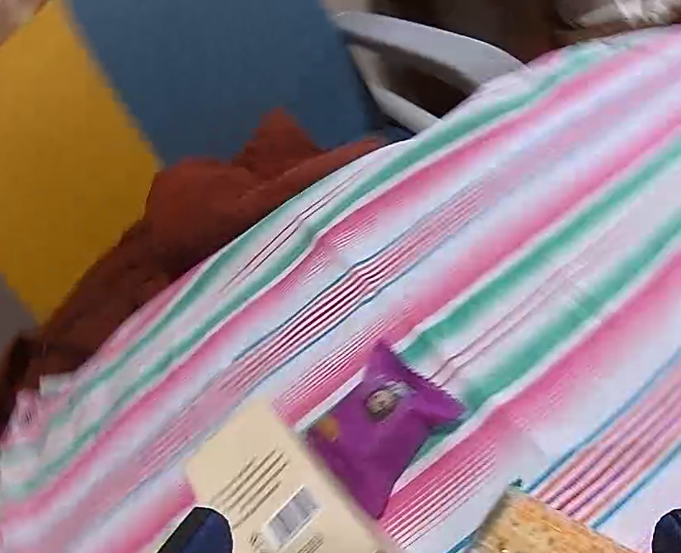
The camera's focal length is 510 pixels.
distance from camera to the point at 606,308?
around 21.8 centimetres
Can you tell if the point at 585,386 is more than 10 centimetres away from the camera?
yep
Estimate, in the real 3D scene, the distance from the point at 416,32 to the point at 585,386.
around 58.4 centimetres
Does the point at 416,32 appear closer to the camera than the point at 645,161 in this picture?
nope
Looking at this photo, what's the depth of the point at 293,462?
around 18.2 centimetres
